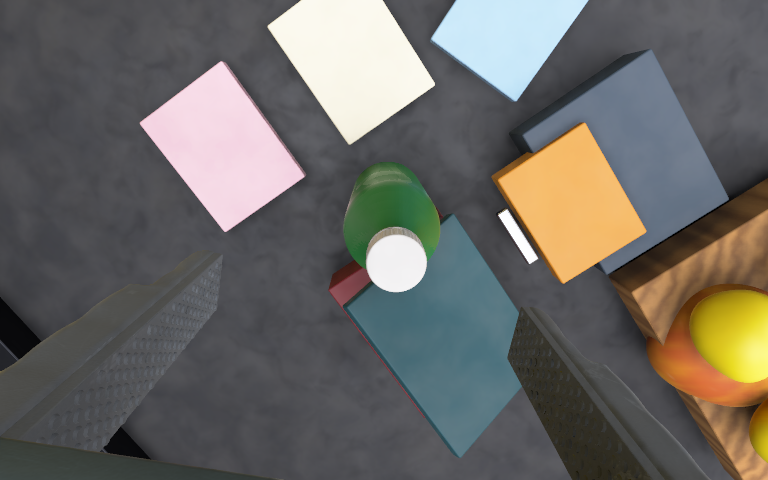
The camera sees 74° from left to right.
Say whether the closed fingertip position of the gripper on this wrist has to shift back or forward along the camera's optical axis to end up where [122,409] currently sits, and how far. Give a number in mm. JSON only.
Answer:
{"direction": "back", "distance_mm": 80}

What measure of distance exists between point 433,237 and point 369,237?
51 mm

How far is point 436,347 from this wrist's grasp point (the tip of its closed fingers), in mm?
240

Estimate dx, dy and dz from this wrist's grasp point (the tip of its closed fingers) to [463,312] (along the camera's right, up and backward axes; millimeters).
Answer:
(76, -36, -240)

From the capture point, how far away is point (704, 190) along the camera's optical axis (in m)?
0.465

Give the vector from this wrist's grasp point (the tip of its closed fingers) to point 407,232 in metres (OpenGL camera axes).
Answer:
(0.019, 0.032, -0.082)

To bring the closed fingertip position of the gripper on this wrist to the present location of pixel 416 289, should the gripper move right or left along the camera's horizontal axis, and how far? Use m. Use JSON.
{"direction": "right", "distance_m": 0.033}

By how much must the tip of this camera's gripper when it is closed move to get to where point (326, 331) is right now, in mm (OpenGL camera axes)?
(-56, -72, -342)

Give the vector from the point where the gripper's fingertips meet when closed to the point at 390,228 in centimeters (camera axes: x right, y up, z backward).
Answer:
(1.0, 3.4, -8.8)

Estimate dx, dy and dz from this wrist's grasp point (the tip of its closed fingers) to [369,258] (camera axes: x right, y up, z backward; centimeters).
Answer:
(-0.2, 1.7, -7.3)

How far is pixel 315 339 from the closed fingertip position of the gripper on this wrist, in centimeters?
36.0

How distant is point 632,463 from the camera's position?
11.6cm

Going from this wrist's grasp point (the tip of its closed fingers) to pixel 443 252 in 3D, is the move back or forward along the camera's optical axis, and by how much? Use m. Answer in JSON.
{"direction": "forward", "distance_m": 0.235}

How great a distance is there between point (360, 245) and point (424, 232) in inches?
1.67

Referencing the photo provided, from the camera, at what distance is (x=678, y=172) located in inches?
18.14

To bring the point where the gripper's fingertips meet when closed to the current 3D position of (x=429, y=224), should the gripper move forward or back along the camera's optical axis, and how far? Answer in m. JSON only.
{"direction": "forward", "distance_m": 0.131}

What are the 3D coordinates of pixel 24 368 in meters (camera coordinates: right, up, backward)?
(-0.074, -0.026, -0.104)

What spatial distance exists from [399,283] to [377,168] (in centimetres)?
18.9

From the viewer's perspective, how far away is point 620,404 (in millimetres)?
138

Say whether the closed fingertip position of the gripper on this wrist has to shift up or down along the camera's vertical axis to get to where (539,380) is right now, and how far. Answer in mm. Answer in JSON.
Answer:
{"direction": "down", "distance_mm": 21}
